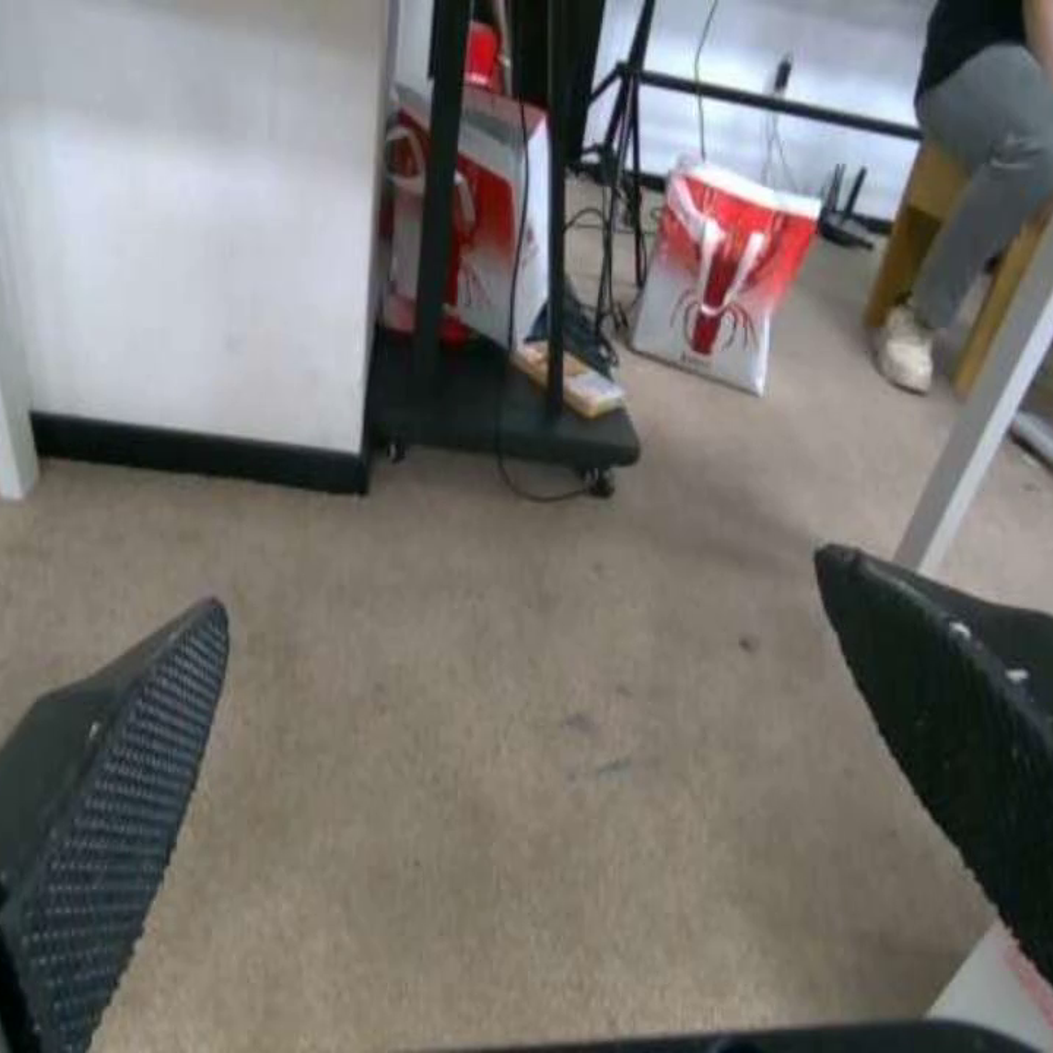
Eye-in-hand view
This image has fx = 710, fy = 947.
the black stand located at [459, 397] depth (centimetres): 108
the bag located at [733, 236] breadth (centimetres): 26
